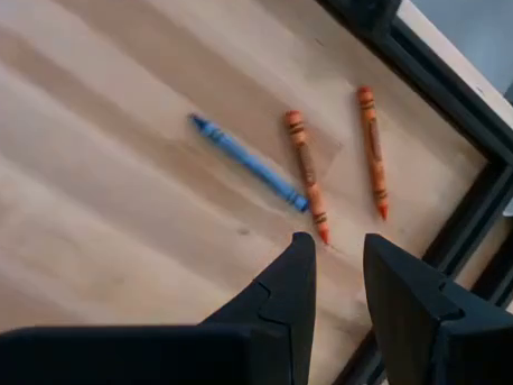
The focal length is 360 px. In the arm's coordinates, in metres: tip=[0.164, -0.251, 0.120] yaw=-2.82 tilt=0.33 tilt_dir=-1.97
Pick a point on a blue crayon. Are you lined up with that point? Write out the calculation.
Blue crayon: at (246, 162)
Going straight down, the gripper lands at: (283, 192)
Offset right in the image: about -0.023 m
Offset up in the image: about 0.019 m
Image right, in the arm's axes = (cos(yaw), sin(yaw)) = (cos(-2.82), sin(-2.82)) = (-0.949, -0.316)
Image up, in the arm's axes = (-sin(yaw), cos(yaw)) = (0.316, -0.949)
Move = offset right * image right + offset up * image up = -0.023 * (-0.949, -0.316) + 0.019 * (0.316, -0.949) = (0.028, -0.011) m
Goal = tip + move = (0.164, -0.251) + (0.028, -0.011) = (0.192, -0.262) m
Length of the move = sqrt(0.028^2 + (-0.011)^2) = 0.030 m
Lined up (within 0.02 m)? 0.030 >= 0.02, so no
